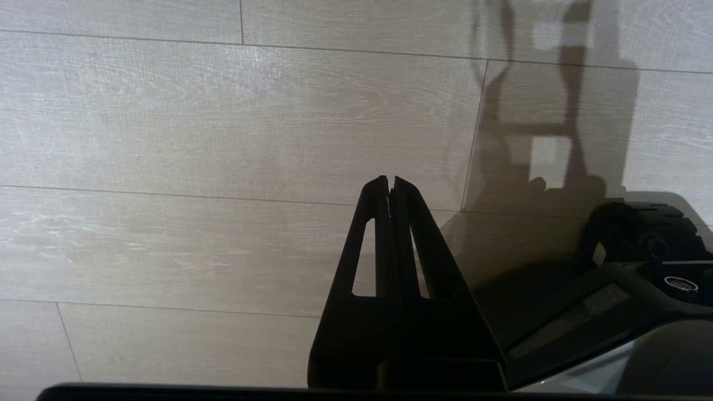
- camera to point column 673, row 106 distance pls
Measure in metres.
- 0.436 m
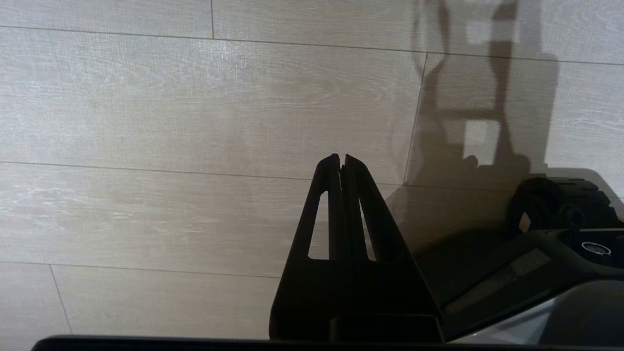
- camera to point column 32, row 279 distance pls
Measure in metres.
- 0.587 m
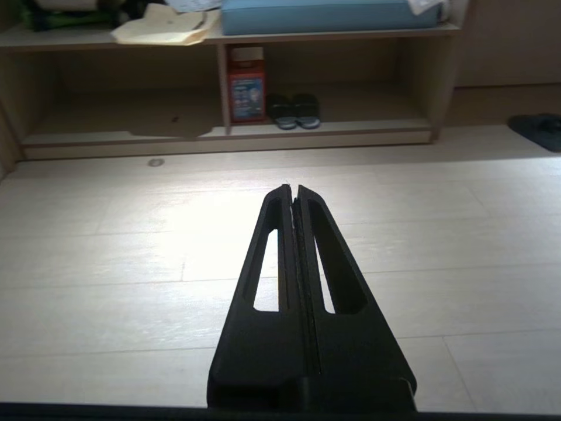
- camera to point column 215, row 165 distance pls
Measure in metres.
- 1.403 m
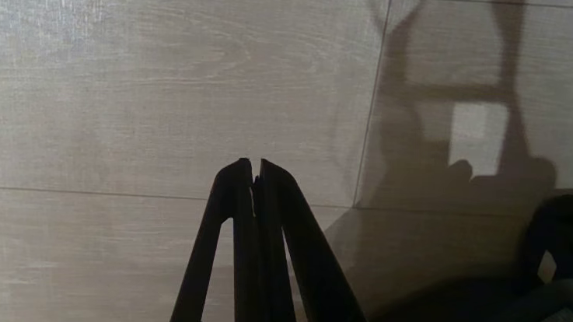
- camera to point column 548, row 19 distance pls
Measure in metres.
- 0.473 m
